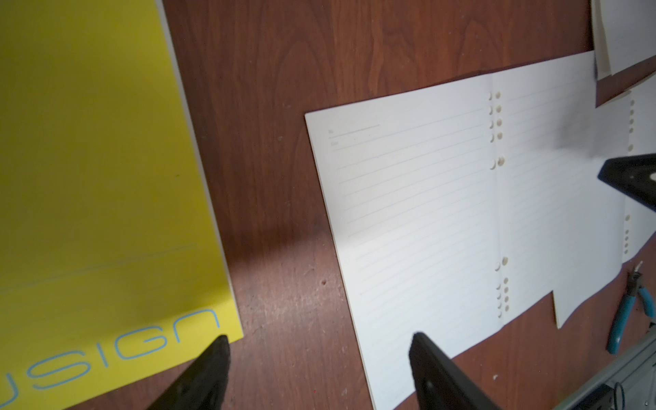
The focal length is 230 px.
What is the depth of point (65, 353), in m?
0.103
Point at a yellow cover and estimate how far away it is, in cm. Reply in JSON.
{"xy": [117, 301], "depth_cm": 10.6}
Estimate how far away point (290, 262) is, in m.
0.136
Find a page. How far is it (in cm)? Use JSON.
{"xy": [404, 150], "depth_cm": 15.3}
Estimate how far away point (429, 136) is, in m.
0.159
